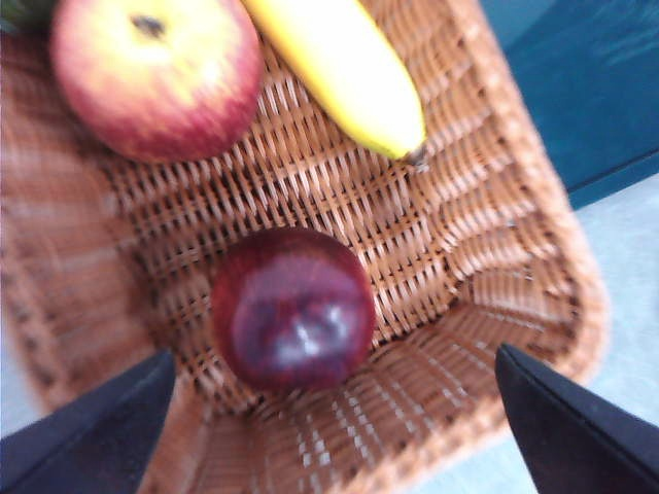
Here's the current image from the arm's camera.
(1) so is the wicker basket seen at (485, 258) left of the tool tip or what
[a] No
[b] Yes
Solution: a
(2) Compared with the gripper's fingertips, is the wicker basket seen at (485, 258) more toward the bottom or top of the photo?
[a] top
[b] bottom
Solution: a
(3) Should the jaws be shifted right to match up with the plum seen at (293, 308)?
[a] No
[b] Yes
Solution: a
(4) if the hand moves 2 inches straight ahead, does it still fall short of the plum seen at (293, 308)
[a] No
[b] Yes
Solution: a
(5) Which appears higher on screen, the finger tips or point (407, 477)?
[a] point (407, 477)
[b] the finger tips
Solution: b
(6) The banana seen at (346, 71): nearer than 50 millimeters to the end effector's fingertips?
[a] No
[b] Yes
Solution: a
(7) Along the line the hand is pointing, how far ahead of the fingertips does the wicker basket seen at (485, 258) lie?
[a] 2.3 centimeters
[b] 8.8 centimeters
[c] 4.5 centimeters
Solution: b
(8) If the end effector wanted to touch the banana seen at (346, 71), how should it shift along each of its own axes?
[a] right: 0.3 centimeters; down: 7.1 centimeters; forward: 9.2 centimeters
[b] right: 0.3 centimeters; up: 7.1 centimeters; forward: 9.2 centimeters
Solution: b
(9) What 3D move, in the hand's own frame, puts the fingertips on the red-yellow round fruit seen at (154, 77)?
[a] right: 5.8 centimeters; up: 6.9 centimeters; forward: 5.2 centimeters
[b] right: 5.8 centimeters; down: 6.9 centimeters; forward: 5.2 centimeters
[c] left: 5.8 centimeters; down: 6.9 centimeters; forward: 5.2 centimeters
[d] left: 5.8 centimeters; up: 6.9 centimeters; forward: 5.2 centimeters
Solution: d
